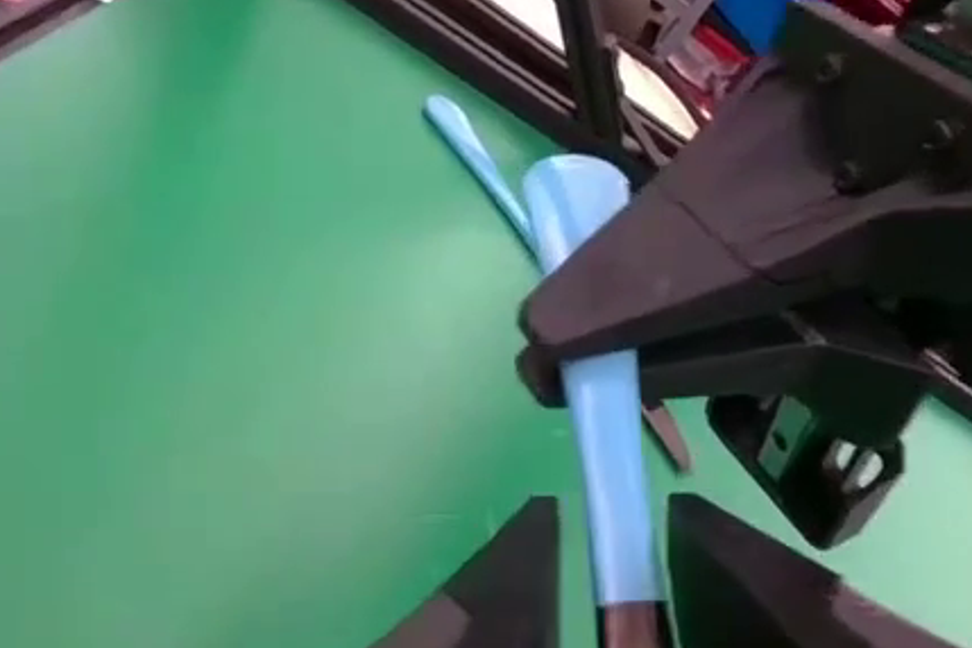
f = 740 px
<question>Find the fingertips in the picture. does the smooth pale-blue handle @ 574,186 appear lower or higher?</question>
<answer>The smooth pale-blue handle @ 574,186 is higher in the picture.</answer>
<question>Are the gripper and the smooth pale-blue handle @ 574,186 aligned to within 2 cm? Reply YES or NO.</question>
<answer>NO</answer>
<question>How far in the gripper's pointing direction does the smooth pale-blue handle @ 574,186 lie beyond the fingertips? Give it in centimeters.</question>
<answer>That'd be 3.8 cm.</answer>
